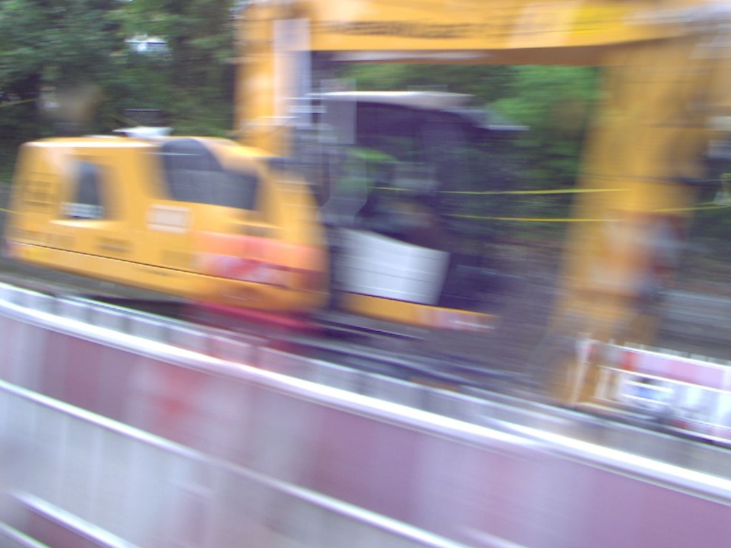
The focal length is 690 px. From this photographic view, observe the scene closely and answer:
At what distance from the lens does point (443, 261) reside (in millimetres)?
5409

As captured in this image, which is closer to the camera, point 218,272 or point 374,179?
point 218,272

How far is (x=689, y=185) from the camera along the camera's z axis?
372 cm

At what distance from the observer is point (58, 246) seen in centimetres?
593

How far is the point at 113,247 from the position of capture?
5.25 meters

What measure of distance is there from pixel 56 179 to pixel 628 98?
15.4 ft

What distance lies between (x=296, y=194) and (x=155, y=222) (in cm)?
103

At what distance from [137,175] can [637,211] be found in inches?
142

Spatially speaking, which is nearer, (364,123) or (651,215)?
(651,215)

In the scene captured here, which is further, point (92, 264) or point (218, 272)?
point (92, 264)

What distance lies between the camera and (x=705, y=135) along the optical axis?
12.0 feet

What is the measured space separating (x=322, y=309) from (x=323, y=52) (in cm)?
191

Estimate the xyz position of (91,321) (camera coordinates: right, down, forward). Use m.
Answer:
(-2.09, 0.35, 5.43)

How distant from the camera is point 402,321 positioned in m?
5.52

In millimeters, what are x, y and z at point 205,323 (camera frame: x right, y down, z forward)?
(-1238, 365, 5478)

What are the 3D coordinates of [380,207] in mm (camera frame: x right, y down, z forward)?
(153, -619, 6602)

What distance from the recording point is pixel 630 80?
3957 millimetres

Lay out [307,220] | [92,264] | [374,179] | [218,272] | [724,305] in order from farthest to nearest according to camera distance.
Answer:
1. [374,179]
2. [92,264]
3. [307,220]
4. [218,272]
5. [724,305]

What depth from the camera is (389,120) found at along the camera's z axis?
226 inches

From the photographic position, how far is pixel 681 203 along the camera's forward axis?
3724 millimetres

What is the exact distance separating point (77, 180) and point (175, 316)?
52.8 inches

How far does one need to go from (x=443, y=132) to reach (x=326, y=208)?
1.13 metres

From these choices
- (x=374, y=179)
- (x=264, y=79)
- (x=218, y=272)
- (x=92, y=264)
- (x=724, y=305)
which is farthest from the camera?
(x=374, y=179)
